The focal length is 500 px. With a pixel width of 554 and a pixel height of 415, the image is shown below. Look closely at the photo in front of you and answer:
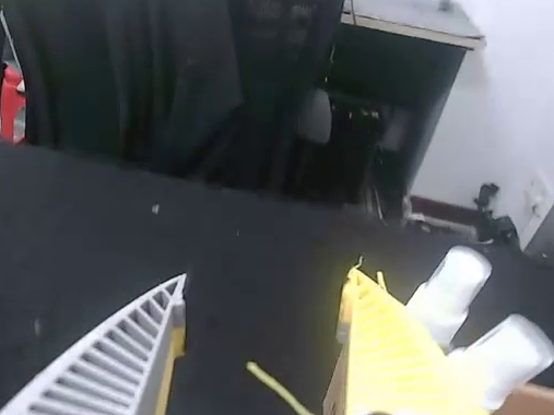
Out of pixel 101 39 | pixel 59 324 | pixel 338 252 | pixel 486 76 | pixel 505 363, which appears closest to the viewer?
pixel 505 363

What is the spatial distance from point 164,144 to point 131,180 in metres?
0.202

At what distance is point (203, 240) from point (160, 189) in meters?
0.084

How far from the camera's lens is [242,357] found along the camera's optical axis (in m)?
0.329

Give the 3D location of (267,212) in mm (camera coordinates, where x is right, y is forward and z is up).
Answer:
(-9, 469, -5)

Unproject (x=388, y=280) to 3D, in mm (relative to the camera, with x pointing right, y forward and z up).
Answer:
(92, 422, -60)

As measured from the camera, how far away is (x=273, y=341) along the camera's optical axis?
13.58 inches

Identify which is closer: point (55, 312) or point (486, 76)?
point (55, 312)

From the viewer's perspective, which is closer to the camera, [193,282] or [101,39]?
[193,282]

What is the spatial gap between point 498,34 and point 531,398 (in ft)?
5.145

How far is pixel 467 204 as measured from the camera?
183.2 cm

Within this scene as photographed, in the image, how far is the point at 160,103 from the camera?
0.635m

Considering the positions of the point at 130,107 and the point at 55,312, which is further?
the point at 130,107

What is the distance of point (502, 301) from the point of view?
0.427 meters

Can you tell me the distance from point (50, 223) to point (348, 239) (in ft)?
0.847

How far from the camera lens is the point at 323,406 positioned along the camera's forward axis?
0.310 meters

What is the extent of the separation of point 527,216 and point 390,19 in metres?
0.743

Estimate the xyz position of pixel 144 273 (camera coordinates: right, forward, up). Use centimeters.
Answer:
(-10.1, 37.5, -5.1)

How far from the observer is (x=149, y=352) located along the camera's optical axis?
0.318ft

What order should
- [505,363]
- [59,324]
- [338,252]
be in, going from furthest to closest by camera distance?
[338,252]
[59,324]
[505,363]

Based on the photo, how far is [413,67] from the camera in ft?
5.198

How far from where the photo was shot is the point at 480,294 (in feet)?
1.412

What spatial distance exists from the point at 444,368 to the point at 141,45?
0.597 m
